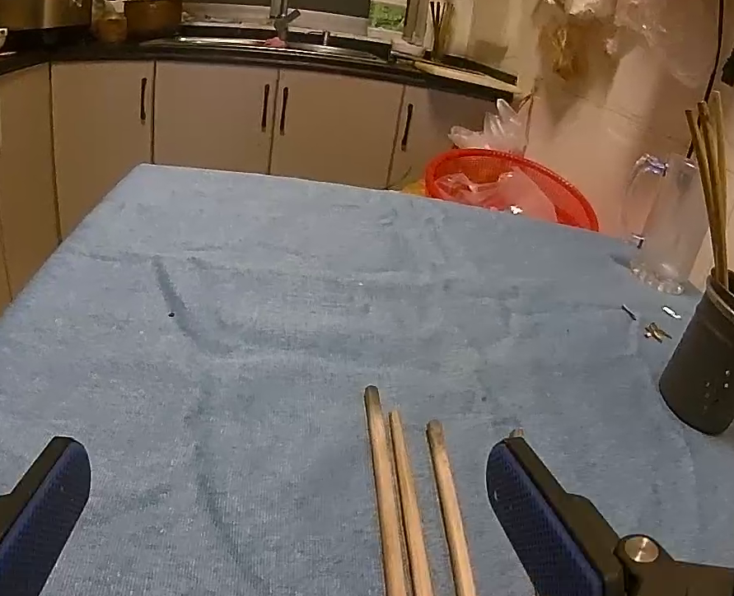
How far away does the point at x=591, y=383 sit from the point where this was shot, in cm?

33.6 cm.

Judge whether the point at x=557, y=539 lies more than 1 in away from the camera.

Yep.

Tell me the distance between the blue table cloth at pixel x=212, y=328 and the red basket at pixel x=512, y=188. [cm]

63.7 cm.

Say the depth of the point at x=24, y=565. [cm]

6.3 cm.

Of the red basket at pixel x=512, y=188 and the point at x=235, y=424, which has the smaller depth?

The point at x=235, y=424.

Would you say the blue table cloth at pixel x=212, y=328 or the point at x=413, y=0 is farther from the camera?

The point at x=413, y=0.

